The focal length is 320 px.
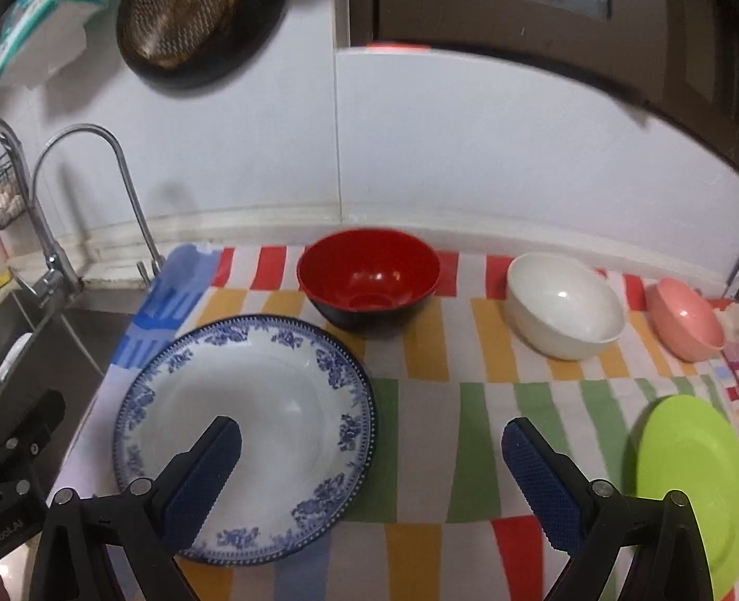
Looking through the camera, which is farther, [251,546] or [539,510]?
[251,546]

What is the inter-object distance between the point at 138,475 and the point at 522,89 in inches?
18.08

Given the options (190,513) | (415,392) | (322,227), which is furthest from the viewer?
(322,227)

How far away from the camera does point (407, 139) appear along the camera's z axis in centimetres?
29.3

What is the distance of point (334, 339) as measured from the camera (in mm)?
253

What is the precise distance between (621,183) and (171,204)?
567 mm

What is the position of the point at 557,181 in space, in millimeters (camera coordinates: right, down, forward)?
(206, -135, 293)

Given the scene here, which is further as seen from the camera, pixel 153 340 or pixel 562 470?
pixel 153 340

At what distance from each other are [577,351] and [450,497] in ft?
0.49

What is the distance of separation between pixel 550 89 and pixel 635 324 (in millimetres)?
273

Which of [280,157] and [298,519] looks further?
[280,157]

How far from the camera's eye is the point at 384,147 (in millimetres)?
302

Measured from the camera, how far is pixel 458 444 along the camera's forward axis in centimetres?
19.2

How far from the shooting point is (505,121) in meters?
0.26

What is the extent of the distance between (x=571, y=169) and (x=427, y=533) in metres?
0.36

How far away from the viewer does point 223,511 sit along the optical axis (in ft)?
0.50

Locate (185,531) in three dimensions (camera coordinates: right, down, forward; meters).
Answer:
(-0.049, 0.060, 0.058)

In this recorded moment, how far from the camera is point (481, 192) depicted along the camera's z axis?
12.56 inches

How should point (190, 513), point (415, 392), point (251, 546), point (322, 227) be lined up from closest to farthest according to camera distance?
point (190, 513), point (251, 546), point (415, 392), point (322, 227)

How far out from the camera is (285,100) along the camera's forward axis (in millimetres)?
273

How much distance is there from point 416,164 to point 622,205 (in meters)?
0.26

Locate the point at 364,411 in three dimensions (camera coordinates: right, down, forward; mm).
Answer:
(-4, 73, 204)

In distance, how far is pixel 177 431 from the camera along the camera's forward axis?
195 mm
